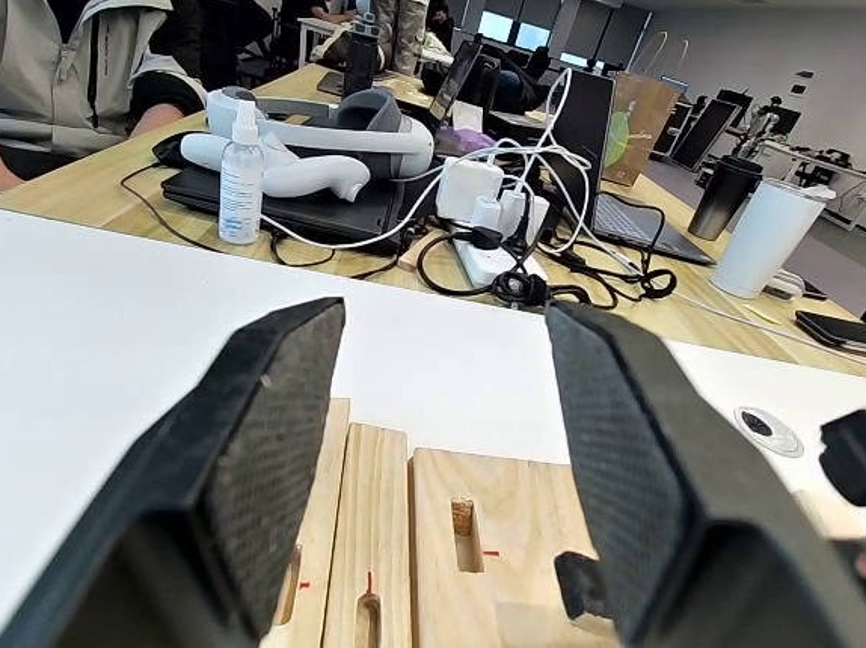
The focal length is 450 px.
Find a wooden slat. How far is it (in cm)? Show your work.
Position in the image: (367, 614)
Edge pixels: (335, 536), (408, 536)
Size in pixels = 408 - 335 = 73 px
True size ≈ 3.4 cm
Depth = focal length · true size / size in pixels = 450 · 3.4 / 73 = 21.0 cm
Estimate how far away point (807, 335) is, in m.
0.656
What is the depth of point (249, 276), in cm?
40.3
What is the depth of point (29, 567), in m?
0.186
